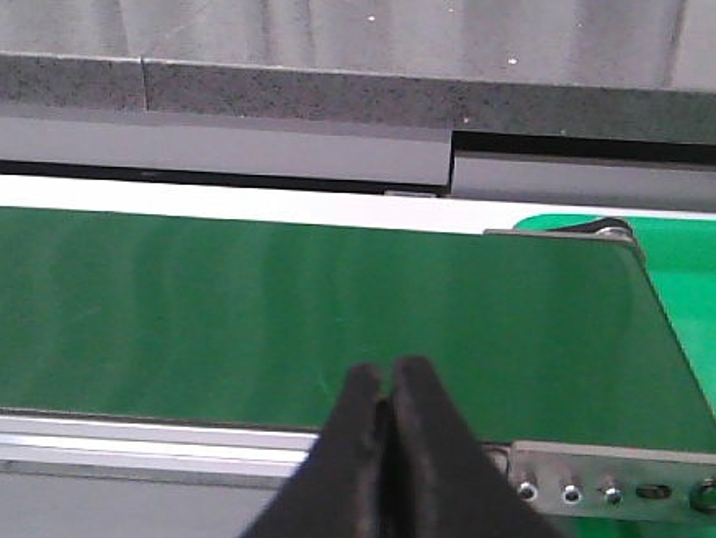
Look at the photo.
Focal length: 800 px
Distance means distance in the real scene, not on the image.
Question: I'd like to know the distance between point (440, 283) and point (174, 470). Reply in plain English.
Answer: About 13.9 cm.

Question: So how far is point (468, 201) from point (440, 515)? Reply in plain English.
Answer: ~51.9 cm

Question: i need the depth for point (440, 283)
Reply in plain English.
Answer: Approximately 36.0 cm.

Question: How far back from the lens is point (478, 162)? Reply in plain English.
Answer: Looks like 58.2 cm.

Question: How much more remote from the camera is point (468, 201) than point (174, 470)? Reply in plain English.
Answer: It's 30.1 cm farther away.

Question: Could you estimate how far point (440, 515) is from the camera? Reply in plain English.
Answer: Around 7.6 cm.

